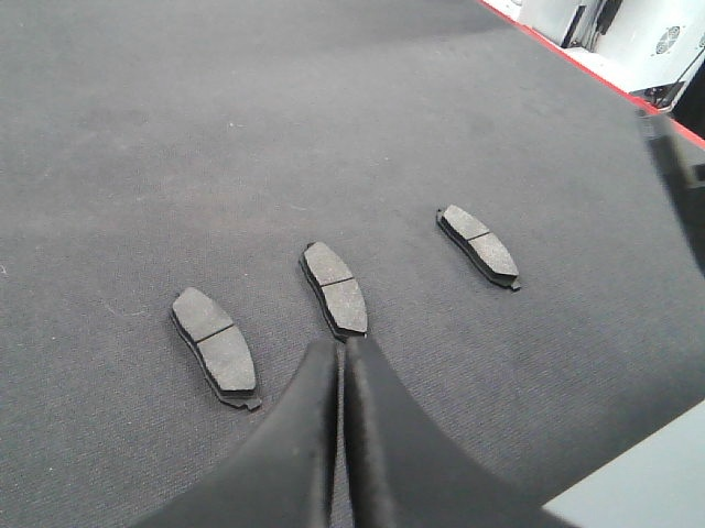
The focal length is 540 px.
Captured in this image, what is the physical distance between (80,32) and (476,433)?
26.23 inches

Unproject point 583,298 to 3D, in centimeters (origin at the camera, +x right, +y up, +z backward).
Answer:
(22.6, -5.2, -50.7)

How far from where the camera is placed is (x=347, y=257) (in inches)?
19.29

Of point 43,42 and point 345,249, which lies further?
point 43,42

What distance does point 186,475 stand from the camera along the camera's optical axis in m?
0.338

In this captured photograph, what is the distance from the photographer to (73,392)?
14.23 inches

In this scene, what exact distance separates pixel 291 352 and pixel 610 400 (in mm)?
256

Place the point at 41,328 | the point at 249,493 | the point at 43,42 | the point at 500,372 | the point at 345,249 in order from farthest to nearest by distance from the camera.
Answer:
the point at 43,42 > the point at 345,249 > the point at 500,372 > the point at 41,328 > the point at 249,493

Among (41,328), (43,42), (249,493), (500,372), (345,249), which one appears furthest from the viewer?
(43,42)

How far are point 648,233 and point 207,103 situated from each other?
512mm

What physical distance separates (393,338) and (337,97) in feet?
1.209

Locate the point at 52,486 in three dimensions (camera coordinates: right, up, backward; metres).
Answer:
(-0.169, -0.143, -0.320)

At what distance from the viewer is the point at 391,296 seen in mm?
467

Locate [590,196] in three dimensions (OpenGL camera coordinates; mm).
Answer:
(288, 54, -628)

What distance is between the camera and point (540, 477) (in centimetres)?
38.0

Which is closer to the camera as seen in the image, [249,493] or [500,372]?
[249,493]

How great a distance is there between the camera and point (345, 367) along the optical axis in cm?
11.0

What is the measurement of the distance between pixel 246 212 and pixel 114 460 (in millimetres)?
242

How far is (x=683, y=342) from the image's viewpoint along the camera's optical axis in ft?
1.612

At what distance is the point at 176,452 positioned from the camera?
346mm

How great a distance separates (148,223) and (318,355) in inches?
15.81

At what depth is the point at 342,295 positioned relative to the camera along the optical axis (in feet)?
1.451

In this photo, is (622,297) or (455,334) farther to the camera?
(622,297)
